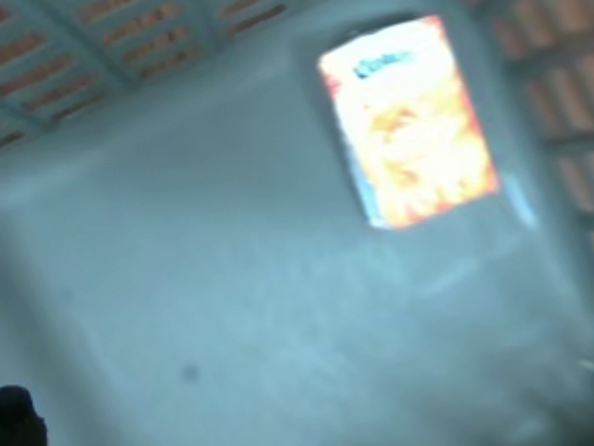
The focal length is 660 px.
Looking at this photo, what's the depth of point column 519, row 196?
A. 507 mm B. 914 mm C. 281 mm
C
Looking at this photo, what's the depth of point column 540, row 355?
A. 854 mm B. 166 mm C. 286 mm D. 494 mm
C
Looking at this photo, what's the depth of point column 245, row 62?
A. 881 mm B. 484 mm C. 1605 mm D. 265 mm
D
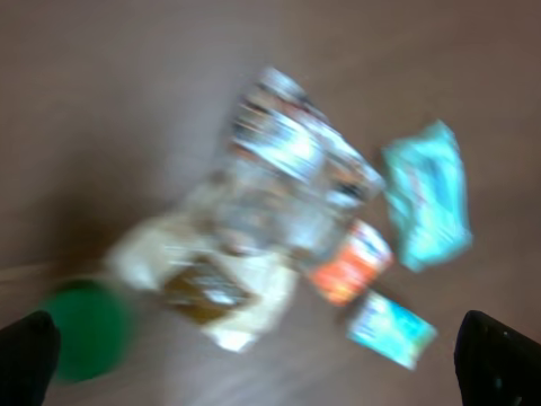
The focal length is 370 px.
Looking at this photo, what's the depth of point column 170, row 166?
A. 317 mm B. 147 mm
A
Looking at this photo, what's the depth of point column 111, row 70?
A. 294 mm B. 473 mm C. 182 mm D. 113 mm
A
Looking at this photo, what's the depth of point column 173, row 204?
A. 633 mm B. 321 mm
B
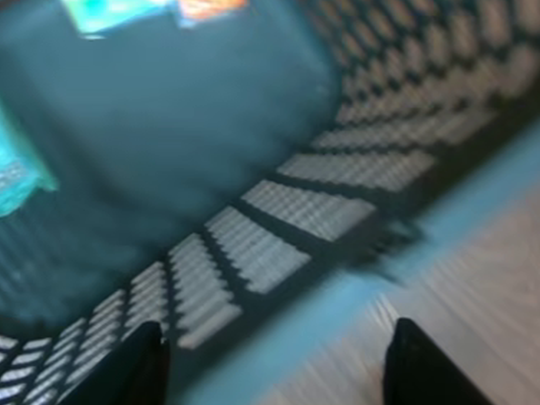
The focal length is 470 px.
Looking at this photo, what's the depth of point column 112, row 165?
A. 86 mm B. 180 mm C. 380 mm
C
Looking at this photo, what's the depth of point column 480, row 214?
A. 161 mm B. 81 mm C. 321 mm
A
Looking at this photo, what's the depth of point column 94, row 280?
A. 212 mm B. 382 mm C. 65 mm D. 117 mm
B
